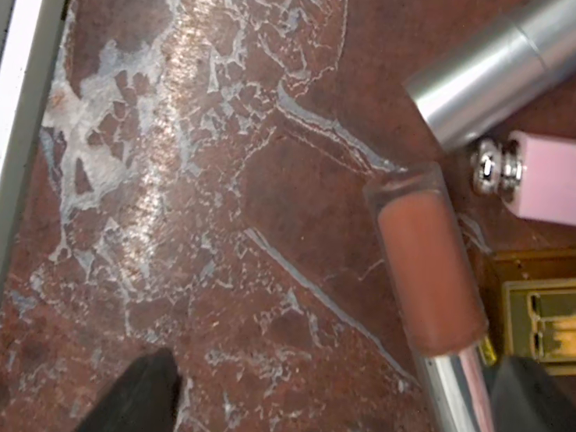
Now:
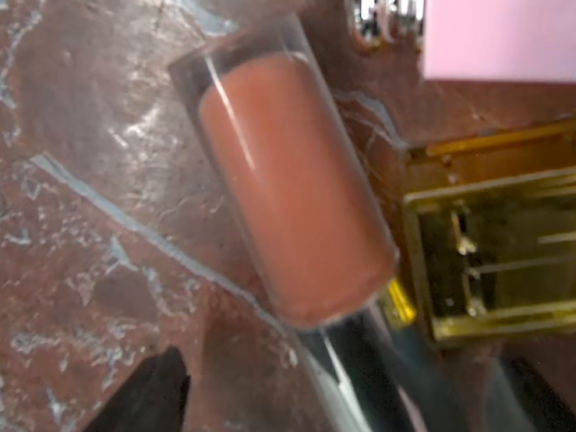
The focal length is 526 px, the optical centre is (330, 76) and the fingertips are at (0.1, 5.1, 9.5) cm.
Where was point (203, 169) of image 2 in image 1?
[358, 251]
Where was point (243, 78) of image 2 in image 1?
[408, 200]
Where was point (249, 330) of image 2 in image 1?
[373, 363]
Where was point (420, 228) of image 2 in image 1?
[510, 303]
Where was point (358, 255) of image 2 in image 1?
[467, 315]
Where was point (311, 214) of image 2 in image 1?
[440, 287]
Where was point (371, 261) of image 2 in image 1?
[474, 320]
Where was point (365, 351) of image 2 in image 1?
[467, 377]
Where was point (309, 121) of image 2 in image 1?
[443, 230]
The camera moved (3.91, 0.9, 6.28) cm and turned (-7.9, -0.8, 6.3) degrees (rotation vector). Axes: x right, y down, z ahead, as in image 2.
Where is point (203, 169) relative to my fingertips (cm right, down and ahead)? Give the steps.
Match in image 1: (358, 251)
Lens distortion: small
Corrected for the turn = (358, 251) rotated by (7.9, 0.8, -6.3) degrees = (379, 169)
Parallax in x = 379 - 203 = 176 px
Pixels from centre = 379 - 330 = 49 px
Depth = (focal length * move right - pixels from centre * move ahead) / parallax = (526 * 3.91 - 49 * 6.28) / 176 = (2056.66 - 307.72) / 176 = 1748.94 / 176 = 9.9 cm
Right of the camera ~ -2.4 cm
Down from the camera ~ 1.6 cm
Offset = (right, down, depth) - fingertips = (-2.4, 1.6, 9.9) - (0.1, 5.1, 9.5) = (-2.5, -3.5, 0.4) cm
Between the fingers? no
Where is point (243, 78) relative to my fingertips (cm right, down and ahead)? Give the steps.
Match in image 1: (408, 200)
Lens distortion: small
Corrected for the turn = (408, 200) rotated by (7.9, 0.8, -6.3) degrees = (423, 116)
Parallax in x = 423 - 243 = 180 px
Pixels from centre = 423 - 330 = 93 px
Depth = (focal length * move right - pixels from centre * move ahead) / parallax = (526 * 3.91 - 93 * 6.28) / 180 = (2056.66 - 584.04) / 180 = 1472.62 / 180 = 8.2 cm
Right of the camera = (x - centre x) * depth / focal length = (243 - 330) * 8.2 / 526 = -1.4 cm
Down from the camera = (y - centre y) * depth / focal length = (78 - 76) * 8.2 / 526 = 0.0 cm
Offset = (right, down, depth) - fingertips = (-1.4, 0.0, 8.2) - (0.1, 5.1, 9.5) = (-1.5, -5.1, -1.3) cm
Between the fingers? no
